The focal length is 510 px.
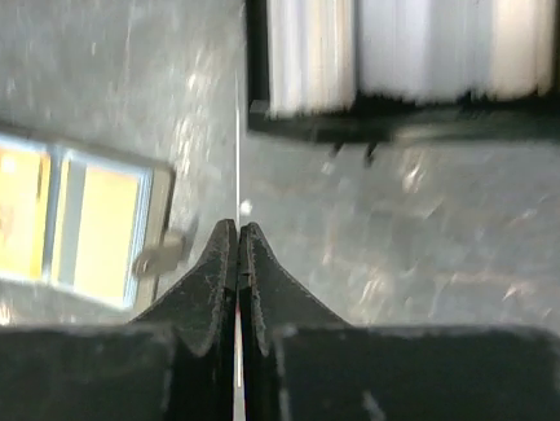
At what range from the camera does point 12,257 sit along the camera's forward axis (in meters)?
0.330

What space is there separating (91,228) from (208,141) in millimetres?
97

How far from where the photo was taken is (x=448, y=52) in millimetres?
228

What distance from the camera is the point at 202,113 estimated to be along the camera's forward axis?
0.981 feet

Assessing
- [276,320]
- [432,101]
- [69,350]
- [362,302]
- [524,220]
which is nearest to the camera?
[69,350]

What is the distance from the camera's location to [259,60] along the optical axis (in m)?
0.247

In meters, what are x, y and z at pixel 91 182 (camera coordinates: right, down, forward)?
(-0.121, -0.018, 0.316)

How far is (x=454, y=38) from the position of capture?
0.226 metres

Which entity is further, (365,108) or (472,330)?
(365,108)

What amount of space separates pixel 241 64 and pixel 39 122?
142 mm

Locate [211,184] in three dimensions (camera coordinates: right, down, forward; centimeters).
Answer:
(-4.2, -1.6, 31.0)

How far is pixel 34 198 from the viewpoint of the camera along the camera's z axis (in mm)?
320

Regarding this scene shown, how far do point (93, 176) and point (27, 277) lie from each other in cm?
8.6

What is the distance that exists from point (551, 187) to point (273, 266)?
225mm

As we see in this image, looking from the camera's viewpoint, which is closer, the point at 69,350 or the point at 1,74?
the point at 69,350

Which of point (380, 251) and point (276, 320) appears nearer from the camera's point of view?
point (276, 320)

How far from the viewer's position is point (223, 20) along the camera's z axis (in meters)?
0.283

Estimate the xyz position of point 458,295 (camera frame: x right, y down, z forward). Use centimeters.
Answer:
(10.2, 4.8, 30.2)

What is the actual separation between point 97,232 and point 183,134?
0.086 meters

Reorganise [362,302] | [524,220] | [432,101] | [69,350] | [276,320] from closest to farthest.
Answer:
1. [69,350]
2. [276,320]
3. [432,101]
4. [524,220]
5. [362,302]

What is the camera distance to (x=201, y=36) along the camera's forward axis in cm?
28.8

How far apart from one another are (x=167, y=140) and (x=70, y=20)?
0.096 meters

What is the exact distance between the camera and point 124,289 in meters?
0.334
